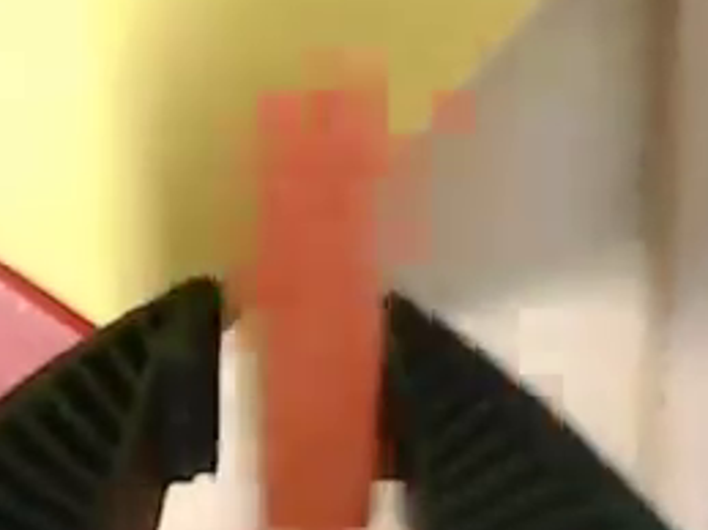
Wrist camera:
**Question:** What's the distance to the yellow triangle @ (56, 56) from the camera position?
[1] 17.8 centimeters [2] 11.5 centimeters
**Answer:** 2

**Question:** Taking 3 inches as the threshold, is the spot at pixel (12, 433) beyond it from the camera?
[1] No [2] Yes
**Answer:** 2

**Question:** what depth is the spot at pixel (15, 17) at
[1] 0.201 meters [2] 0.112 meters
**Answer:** 2

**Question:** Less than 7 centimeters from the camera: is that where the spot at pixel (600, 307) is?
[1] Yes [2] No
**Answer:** 2

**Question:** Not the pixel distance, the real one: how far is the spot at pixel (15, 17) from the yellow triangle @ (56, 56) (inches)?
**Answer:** 0.2 inches

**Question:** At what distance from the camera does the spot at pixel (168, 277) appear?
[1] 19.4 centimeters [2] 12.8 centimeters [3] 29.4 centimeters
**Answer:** 2

